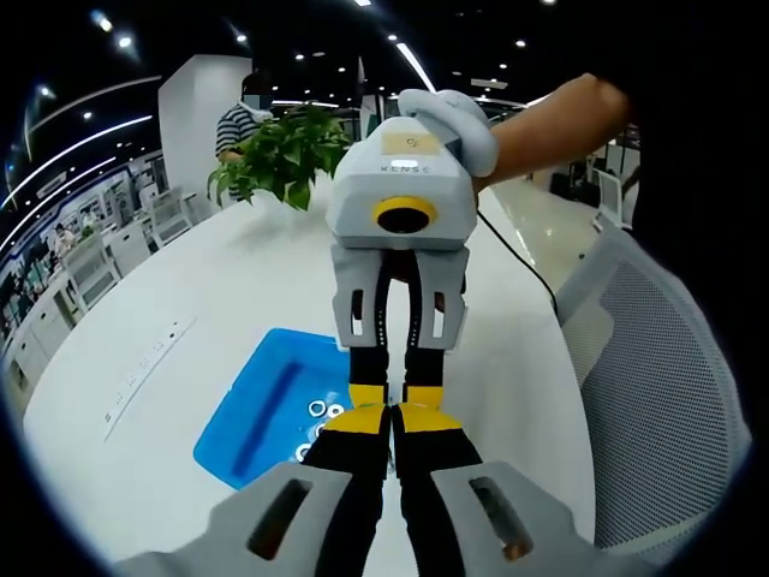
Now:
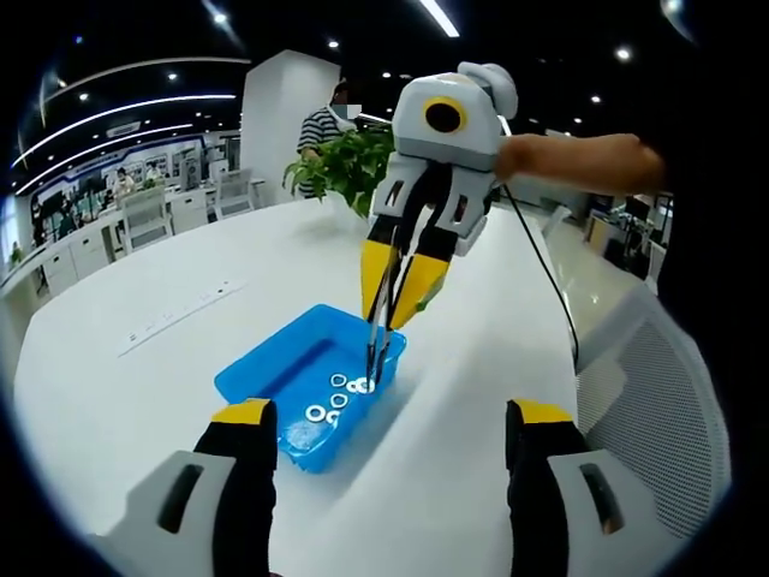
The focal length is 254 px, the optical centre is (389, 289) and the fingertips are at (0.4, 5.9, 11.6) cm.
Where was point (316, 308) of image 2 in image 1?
[271, 334]
